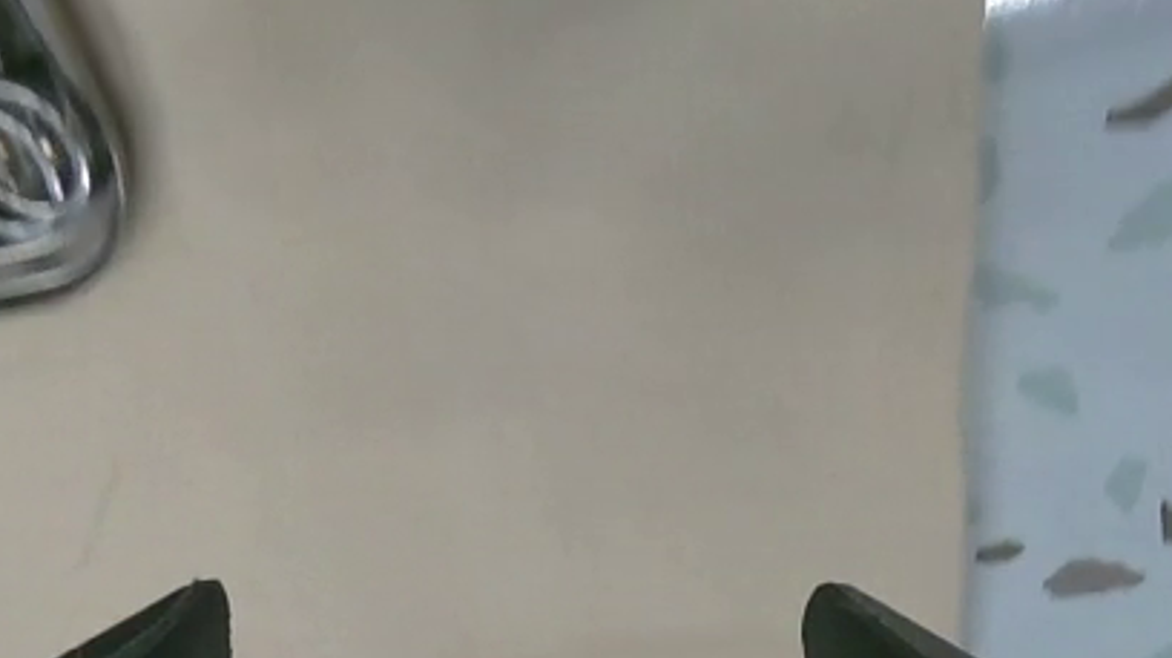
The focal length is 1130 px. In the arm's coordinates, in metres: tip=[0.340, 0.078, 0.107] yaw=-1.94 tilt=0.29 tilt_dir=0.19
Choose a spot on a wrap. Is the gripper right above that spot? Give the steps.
Wrap: at (532, 340)
Going straight down, the gripper lands at: (596, 277)
Gap right in the picture ≈ -0.012 m
Gap up in the picture ≈ -0.015 m
Picture right, in the arm's axes = (cos(yaw), sin(yaw)) = (cos(-1.94), sin(-1.94)) = (-0.361, -0.933)
Picture up, in the arm's axes = (-sin(yaw), cos(yaw)) = (0.933, -0.361)
Move = gap right × picture right + gap up × picture up = -0.012 × (-0.361, -0.933) + (-0.015) × (0.933, -0.361) = (-0.010, 0.017) m
Goal = tip + move = (0.340, 0.078) + (-0.010, 0.017) = (0.330, 0.095) m
Length of the move = √((-0.010)² + 0.017²) = 0.01972 m
Lined up (within 0.02 m)? 0.01972 < 0.02, so yes
